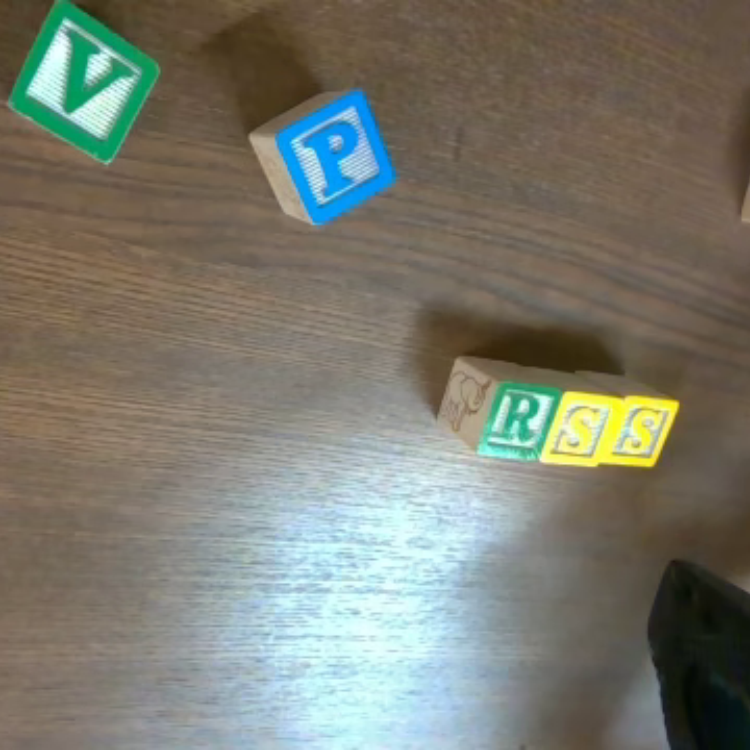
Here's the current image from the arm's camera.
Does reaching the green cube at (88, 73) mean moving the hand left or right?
Left.
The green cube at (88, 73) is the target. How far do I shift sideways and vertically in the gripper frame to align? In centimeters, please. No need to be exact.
5 centimeters left; 7 centimeters up.
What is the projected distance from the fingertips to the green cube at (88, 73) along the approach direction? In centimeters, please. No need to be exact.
About 12 centimeters.
